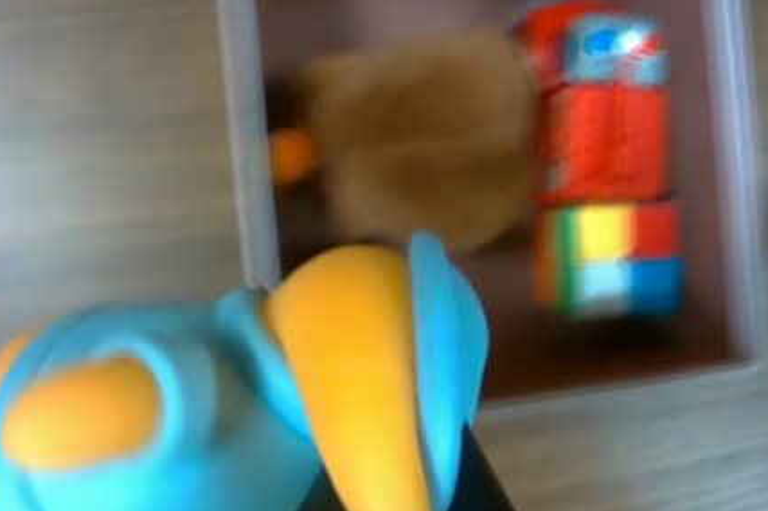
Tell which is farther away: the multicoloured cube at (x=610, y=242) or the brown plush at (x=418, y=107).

the multicoloured cube

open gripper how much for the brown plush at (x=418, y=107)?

8.6 centimeters

